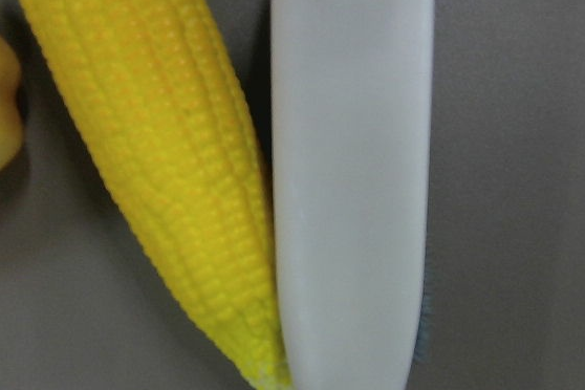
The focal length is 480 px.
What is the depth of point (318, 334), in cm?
11.8
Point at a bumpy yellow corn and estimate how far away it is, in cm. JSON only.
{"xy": [134, 50], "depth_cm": 12.1}
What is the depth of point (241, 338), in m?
0.13
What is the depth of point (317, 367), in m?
0.12
